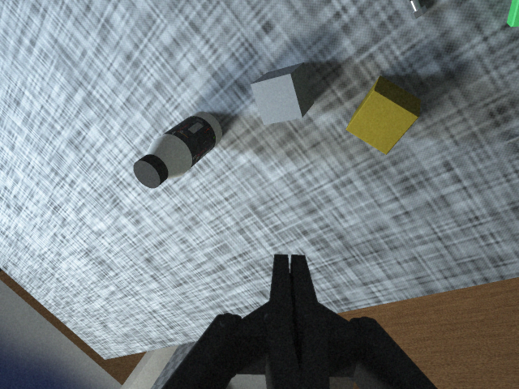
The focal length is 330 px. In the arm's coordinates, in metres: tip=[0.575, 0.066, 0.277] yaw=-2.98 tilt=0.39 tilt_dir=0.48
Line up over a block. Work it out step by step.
Block: pixel (384, 115)
Spot straight below the gripper: (360, 113)
Gap right in the image ≈ 0.019 m
Gap up in the image ≈ 0.002 m
Image right, in the arm's axes = (cos(yaw), sin(yaw)) = (cos(-2.98), sin(-2.98)) = (-0.987, -0.161)
Image up, in the arm's axes = (-sin(yaw), cos(yaw)) = (0.161, -0.987)
Move = gap right × image right + gap up × image up = 0.019 × (-0.987, -0.161) + 0.002 × (0.161, -0.987) = (-0.018, -0.005) m
Target = tip + move = (0.575, 0.066) + (-0.018, -0.005) = (0.557, 0.061) m
Distance to move = √((-0.018)² + (-0.005)²) = 0.019 m
Lined up before moving (within 0.02 m)? 0.019 < 0.02, so yes
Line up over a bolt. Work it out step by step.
Bolt: pixel (417, 9)
Spot straight below the gripper: (360, 113)
Gap right in the image ≈ 0.023 m
Gap up in the image ≈ 0.072 m
Image right, in the arm's axes = (cos(yaw), sin(yaw)) = (cos(-2.98), sin(-2.98)) = (-0.987, -0.161)
Image up, in the arm's axes = (-sin(yaw), cos(yaw)) = (0.161, -0.987)
Move = gap right × image right + gap up × image up = 0.023 × (-0.987, -0.161) + 0.072 × (0.161, -0.987) = (-0.011, -0.075) m
Target = tip + move = (0.575, 0.066) + (-0.011, -0.075) = (0.564, -0.009) m
Distance to move = √((-0.011)² + (-0.075)²) = 0.076 m
Lined up before moving (within 0.02 m)? 0.076 ≥ 0.02, so no
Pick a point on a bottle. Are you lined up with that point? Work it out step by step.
Bottle: pixel (178, 149)
Spot straight below the gripper: (360, 113)
Gap right in the image ≈ -0.158 m
Gap up in the image ≈ -0.048 m
Image right, in the arm's axes = (cos(yaw), sin(yaw)) = (cos(-2.98), sin(-2.98)) = (-0.987, -0.161)
Image up, in the arm's axes = (-sin(yaw), cos(yaw)) = (0.161, -0.987)
Move = gap right × image right + gap up × image up = -0.158 × (-0.987, -0.161) + (-0.048) × (0.161, -0.987) = (0.148, 0.073) m
Target = tip + move = (0.575, 0.066) + (0.148, 0.073) = (0.723, 0.139) m
Distance to move = √(0.148² + 0.073²) = 0.165 m
Lined up (within 0.02 m)? 0.165 ≥ 0.02, so no
